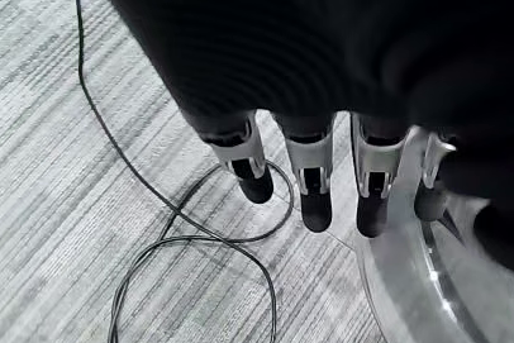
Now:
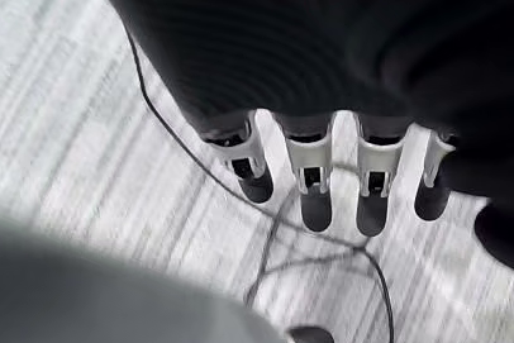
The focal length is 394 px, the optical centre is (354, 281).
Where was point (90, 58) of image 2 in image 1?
[33, 27]
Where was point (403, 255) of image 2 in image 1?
[298, 269]
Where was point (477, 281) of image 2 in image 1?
[365, 308]
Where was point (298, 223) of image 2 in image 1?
[201, 218]
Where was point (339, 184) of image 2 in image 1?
hidden
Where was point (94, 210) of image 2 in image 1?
out of view
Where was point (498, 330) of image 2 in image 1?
out of view
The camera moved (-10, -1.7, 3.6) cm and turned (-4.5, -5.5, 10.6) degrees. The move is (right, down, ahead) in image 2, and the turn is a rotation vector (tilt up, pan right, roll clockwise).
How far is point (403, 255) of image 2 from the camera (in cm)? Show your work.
Match in image 1: (298, 269)
Lens distortion: small
With the camera's turn undone = (298, 269) rotated by (4.5, 5.5, -10.6) degrees = (332, 245)
Shift in x = 332 - 403 = -71 px
Pixels from centre = 332 - 354 = -22 px
Depth = (focal length * move right - pixels from centre * move ahead) / shift = (394 * (-10) - (-22) * 3.6) / (-71) = (-3940 - (-79.2)) / (-71) = -3860.8 / (-71) = 54.4 cm
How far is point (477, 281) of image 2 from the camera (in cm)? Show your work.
Match in image 1: (365, 308)
Lens distortion: small
With the camera's turn undone = (365, 308) rotated by (4.5, 5.5, -10.6) degrees = (405, 271)
Shift in x = 405 - 477 = -72 px
Pixels from centre = 405 - 354 = 51 px
Depth = (focal length * move right - pixels from centre * move ahead) / shift = (394 * (-10) - 51 * 3.6) / (-72) = (-3940 - 183.6) / (-72) = -4123.6 / (-72) = 57.3 cm
